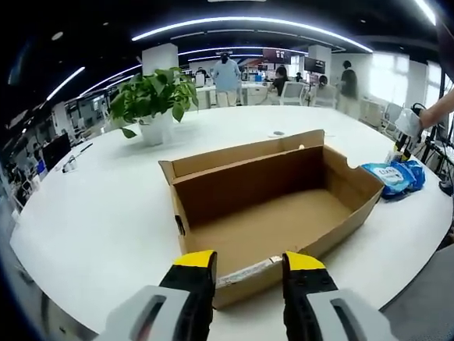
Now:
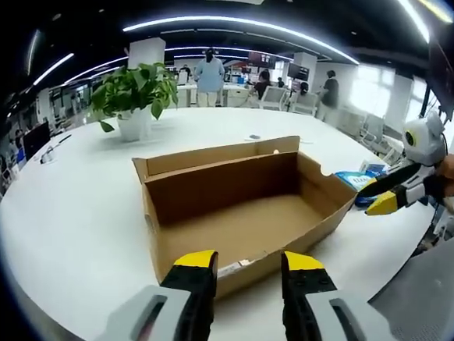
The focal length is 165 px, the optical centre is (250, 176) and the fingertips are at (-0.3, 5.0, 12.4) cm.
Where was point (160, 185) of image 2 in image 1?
[187, 186]
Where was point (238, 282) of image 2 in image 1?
[271, 279]
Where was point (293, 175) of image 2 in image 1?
[320, 170]
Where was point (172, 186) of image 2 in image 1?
[200, 186]
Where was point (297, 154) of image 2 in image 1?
[323, 148]
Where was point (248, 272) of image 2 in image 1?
[278, 269]
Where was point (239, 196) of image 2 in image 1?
[267, 193]
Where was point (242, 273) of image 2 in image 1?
[274, 270]
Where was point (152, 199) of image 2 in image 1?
[180, 200]
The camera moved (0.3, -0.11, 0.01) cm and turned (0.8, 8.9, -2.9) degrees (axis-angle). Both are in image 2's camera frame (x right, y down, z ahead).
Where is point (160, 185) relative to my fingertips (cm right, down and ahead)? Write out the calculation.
Match in image 1: (187, 186)
Lens distortion: too large to triangulate
Depth by eye ≈ 20.7 cm
Right of the camera ≈ -12.7 cm
Down from the camera ≈ 1.3 cm
From the fingertips = (right, down, depth) − fingertips = (-12.7, 1.3, 20.7) − (-0.3, 5.0, 12.4) = (-12.4, -3.7, 8.3) cm
Between the fingers? no
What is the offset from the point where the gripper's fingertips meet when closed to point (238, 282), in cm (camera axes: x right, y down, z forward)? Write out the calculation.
Match in image 1: (271, 279)
Lens distortion: too large to triangulate
Depth by eye ≈ 15.0 cm
Right of the camera ≈ -1.3 cm
Down from the camera ≈ 11.4 cm
From the fingertips = (right, down, depth) − fingertips = (-1.3, 11.4, 15.0) − (-0.3, 5.0, 12.4) = (-1.0, 6.4, 2.6) cm
Between the fingers? no
